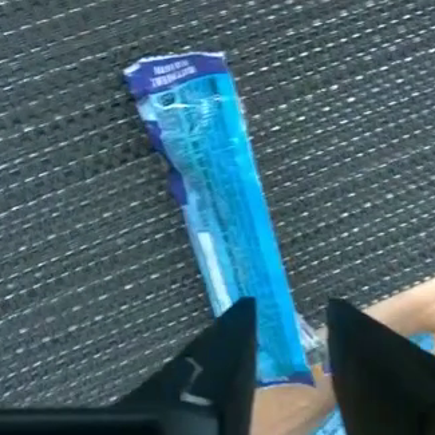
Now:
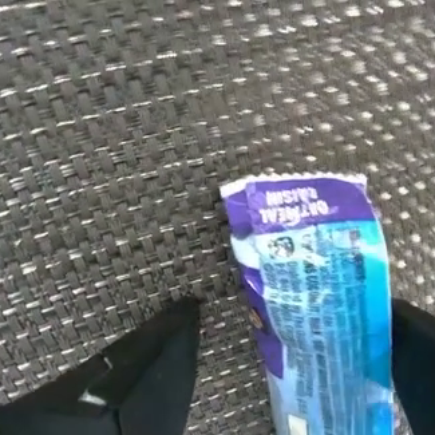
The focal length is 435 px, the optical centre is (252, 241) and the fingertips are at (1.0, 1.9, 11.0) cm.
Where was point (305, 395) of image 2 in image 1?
[204, 209]
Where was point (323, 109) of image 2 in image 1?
[188, 10]
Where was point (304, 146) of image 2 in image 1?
[179, 38]
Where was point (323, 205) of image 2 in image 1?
[191, 68]
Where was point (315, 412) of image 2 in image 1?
[212, 220]
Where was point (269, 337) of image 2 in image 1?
[175, 176]
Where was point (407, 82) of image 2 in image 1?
out of view
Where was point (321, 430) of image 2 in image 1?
[220, 234]
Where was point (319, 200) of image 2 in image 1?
[189, 66]
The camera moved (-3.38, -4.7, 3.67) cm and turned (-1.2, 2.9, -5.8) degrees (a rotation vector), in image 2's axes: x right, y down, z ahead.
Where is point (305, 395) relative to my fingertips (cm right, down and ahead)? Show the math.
Same point in image 1: (204, 209)
Lens distortion: small
Without the rotation = (204, 209) rotated by (1.2, -2.9, 5.8) degrees = (185, 194)
Disparity in y = 194 − 395 = -201 px
Pixels from centre = 194 − 241 = -47 px
Depth = (focal length × move down − pixels from centre × move ahead) ÷ disparity = (435 × (-4.7) − (-47) × 3.67) ÷ (-201) = (-2044.5 − (-172.49)) ÷ (-201) = -1872.01 ÷ (-201) = 9.3 cm
Right of the camera = (x − centre x) × depth ÷ focal length = (305 − 252) × 9.3 ÷ 435 = 1.1 cm
Down from the camera = (y − centre y) × depth ÷ focal length = (395 − 241) × 9.3 ÷ 435 = 3.3 cm
Offset = (right, down, depth) − fingertips = (1.1, 3.3, 9.3) − (1.0, 1.9, 11.0) = (0.1, 1.4, -1.7) cm
Would the fingertips close on that exact spot? yes
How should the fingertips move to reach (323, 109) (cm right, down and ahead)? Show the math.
Same point in image 1: (188, 10)
Lens distortion: small
Without the rotation = (188, 10) rotated by (1.2, -2.9, 5.8) degrees = (189, -10)
Disparity in x = 189 − 323 = -134 px
Pixels from centre = 189 − 252 = -63 px
Depth = (focal length × move right − pixels from centre × move ahead) ÷ disparity = (435 × (-3.38) − (-63) × 3.67) ÷ (-134) = (-1470.3 − (-231.21)) ÷ (-134) = -1239.09 ÷ (-134) = 9.2 cm
Right of the camera = (x − centre x) × depth ÷ focal length = (323 − 252) × 9.2 ÷ 435 = 1.5 cm
Down from the camera = (y − centre y) × depth ÷ focal length = (109 − 241) × 9.2 ÷ 435 = -2.8 cm
Offset = (right, down, depth) − fingertips = (1.5, -2.8, 9.2) − (1.0, 1.9, 11.0) = (0.5, -4.7, -1.8) cm
Would the fingertips close on that exact spot? no
